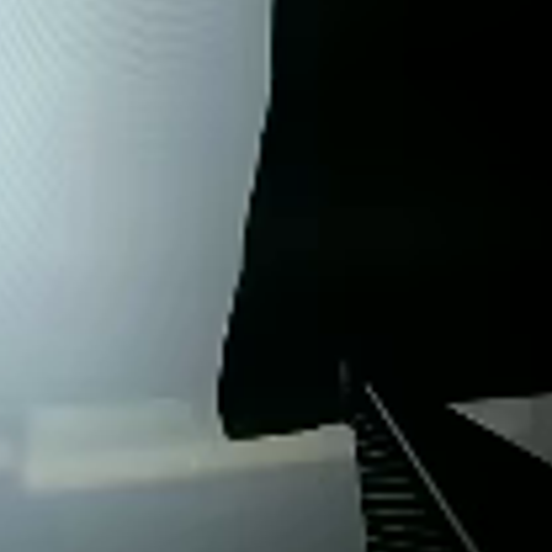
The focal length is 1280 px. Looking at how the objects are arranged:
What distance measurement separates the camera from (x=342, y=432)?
0.948 feet

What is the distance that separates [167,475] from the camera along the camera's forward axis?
0.266 meters

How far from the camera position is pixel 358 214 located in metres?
0.278

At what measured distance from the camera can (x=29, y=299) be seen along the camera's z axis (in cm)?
24.0

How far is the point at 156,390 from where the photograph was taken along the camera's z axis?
10.25 inches

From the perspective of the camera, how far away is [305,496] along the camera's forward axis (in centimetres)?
28.7

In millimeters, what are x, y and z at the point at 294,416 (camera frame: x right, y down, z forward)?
(4, 30, 281)

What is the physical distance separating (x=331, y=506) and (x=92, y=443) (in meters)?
0.063

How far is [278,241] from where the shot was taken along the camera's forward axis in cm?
26.9

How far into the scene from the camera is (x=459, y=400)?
305 millimetres

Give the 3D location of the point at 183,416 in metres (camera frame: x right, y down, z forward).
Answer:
(-0.019, 0.029, 0.265)

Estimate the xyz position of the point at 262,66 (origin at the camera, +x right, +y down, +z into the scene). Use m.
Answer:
(-0.002, -0.042, 0.257)

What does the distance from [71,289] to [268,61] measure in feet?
0.200

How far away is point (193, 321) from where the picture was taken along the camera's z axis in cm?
26.2

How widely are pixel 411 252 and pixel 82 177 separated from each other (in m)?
0.082

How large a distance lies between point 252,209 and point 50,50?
0.056 meters

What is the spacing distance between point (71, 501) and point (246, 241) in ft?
0.208

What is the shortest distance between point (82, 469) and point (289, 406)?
0.161 feet
